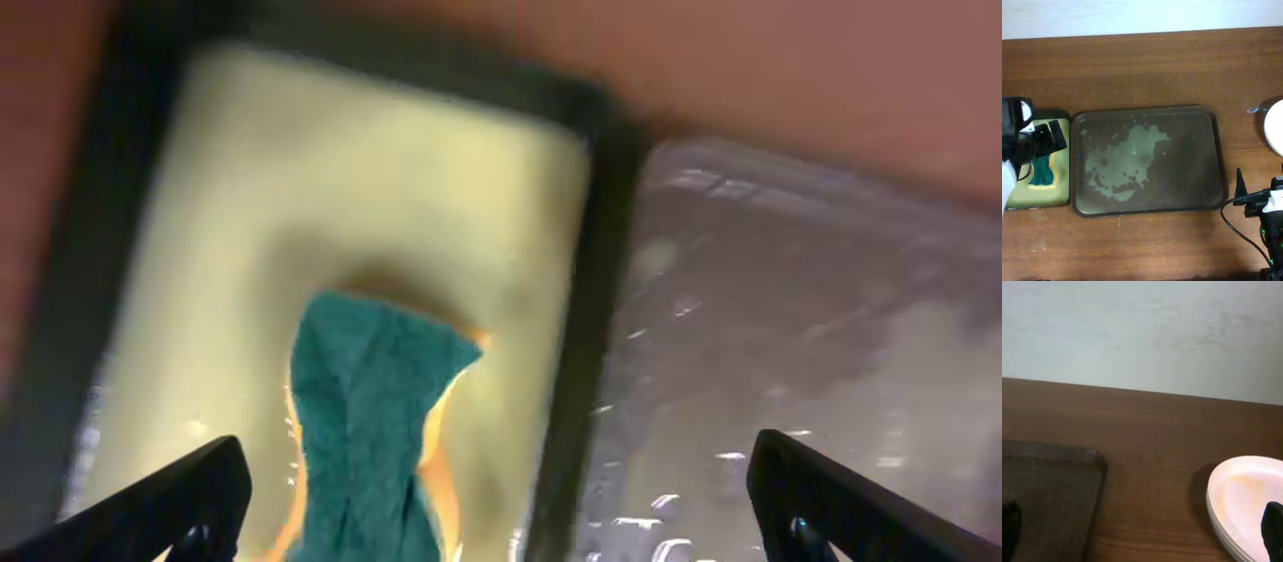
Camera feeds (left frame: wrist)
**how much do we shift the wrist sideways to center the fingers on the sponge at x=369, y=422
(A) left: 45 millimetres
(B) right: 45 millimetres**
A

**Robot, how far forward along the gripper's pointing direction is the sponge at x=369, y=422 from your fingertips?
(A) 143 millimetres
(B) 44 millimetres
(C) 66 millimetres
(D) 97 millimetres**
C

